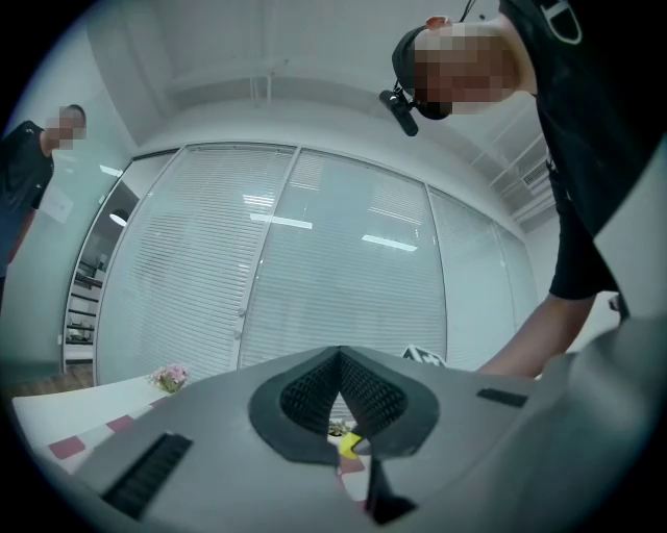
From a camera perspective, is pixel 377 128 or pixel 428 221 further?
pixel 377 128

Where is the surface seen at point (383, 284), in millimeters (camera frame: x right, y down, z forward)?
(252, 95, 810)

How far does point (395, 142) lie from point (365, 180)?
2.943 ft

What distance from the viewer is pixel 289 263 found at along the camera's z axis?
744mm

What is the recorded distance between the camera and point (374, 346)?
0.694 meters

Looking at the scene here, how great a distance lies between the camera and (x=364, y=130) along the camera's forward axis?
1.335m

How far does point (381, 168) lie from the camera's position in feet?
3.739

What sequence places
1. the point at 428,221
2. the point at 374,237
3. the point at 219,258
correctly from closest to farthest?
the point at 219,258, the point at 374,237, the point at 428,221

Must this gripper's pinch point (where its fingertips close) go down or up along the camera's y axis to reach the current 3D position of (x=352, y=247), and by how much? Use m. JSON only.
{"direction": "up", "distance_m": 0.160}

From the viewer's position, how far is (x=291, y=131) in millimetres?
1122

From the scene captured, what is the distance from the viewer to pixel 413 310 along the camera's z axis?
797mm

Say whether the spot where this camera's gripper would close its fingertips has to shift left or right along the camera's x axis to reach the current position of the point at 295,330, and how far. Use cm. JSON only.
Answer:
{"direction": "left", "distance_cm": 18.3}

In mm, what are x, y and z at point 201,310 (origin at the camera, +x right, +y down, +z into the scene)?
(-615, 203, 582)

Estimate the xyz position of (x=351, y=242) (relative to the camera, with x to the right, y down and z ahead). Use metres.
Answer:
(0.090, -0.137, 0.855)

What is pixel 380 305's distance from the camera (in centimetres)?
76.9

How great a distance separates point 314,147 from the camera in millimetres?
1063

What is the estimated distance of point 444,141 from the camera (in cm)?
155.8

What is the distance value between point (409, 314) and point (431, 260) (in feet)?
1.362

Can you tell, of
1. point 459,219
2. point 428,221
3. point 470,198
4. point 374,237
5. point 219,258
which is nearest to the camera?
point 219,258

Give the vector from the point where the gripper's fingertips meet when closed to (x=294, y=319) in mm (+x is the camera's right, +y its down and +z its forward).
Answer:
(-190, 179, 556)

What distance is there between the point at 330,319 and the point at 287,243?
433 millimetres

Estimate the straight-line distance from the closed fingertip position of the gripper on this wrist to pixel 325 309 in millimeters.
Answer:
618

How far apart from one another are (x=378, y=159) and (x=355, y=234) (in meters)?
0.848

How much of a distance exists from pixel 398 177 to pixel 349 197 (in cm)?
56.7

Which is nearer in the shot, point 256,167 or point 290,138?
point 256,167

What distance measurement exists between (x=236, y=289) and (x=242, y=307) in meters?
0.092

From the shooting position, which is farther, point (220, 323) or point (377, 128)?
point (377, 128)
